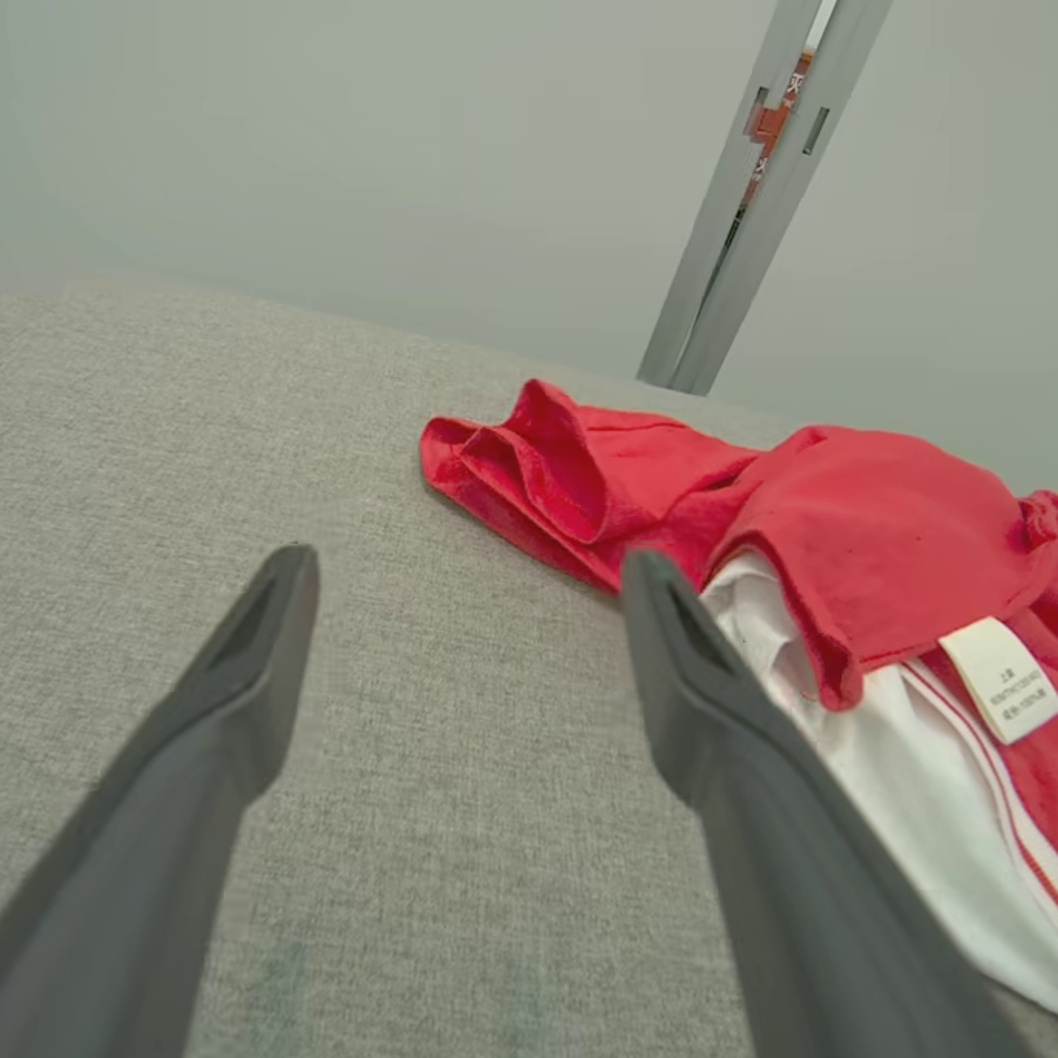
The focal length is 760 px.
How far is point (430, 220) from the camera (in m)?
0.653
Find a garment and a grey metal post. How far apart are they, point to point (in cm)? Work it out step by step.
Garment: pixel (925, 651), depth ≈ 20.5 cm
Grey metal post: pixel (773, 170), depth ≈ 61.0 cm
Gap in the image plane ≈ 35.4 cm
Depth gap = 61.0 - 20.5 = 40.5 cm
Straight-line distance = √(gap in the image plane² + depth gap²) = √(35.4² + 40.5²) = 53.8 cm
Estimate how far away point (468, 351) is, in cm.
39.9
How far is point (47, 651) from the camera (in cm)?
19.4
